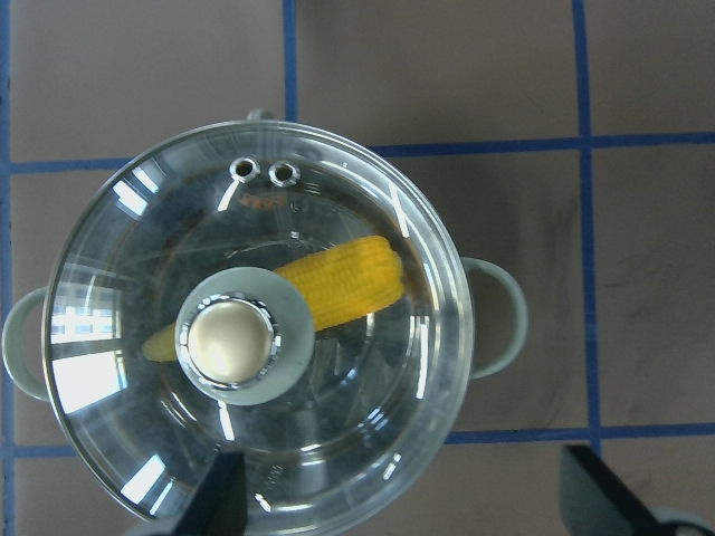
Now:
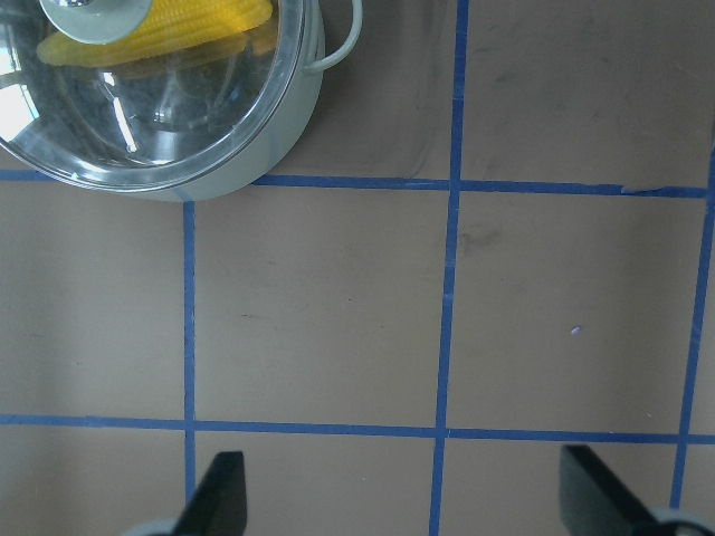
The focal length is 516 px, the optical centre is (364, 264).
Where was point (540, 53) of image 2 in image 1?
[675, 284]
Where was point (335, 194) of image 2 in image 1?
[461, 451]
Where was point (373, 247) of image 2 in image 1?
[507, 508]
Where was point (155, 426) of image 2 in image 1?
out of view
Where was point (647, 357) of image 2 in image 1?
out of view
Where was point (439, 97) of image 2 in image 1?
[570, 338]
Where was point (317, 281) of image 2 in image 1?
out of view
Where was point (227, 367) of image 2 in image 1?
out of view
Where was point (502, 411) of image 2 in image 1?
out of view
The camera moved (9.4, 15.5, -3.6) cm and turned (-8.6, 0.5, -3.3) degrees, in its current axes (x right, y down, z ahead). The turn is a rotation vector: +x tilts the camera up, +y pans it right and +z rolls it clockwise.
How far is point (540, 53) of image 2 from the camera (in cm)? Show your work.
In image 1: (675, 284)
Lens distortion: small
With the camera's turn undone = (675, 284) rotated by (8.6, -0.5, 3.3) degrees = (670, 224)
Shift in y = 224 - 53 = 171 px
Pixels from centre = 224 - 264 = -40 px
Depth = (focal length · move down - pixels from centre · move ahead) / shift = (516 · 15.5 - (-40) · (-3.6)) / 171 = (7998 - 144) / 171 = 7854 / 171 = 45.9 cm
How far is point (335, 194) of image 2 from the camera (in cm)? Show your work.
In image 1: (461, 451)
Lens distortion: small
With the camera's turn undone = (461, 451) rotated by (8.6, -0.5, 3.3) degrees = (444, 372)
Shift in y = 372 - 194 = 178 px
Pixels from centre = 372 - 264 = 108 px
Depth = (focal length · move down - pixels from centre · move ahead) / shift = (516 · 15.5 - 108 · (-3.6)) / 178 = (7998 - (-388.8)) / 178 = 8386.8 / 178 = 47.1 cm
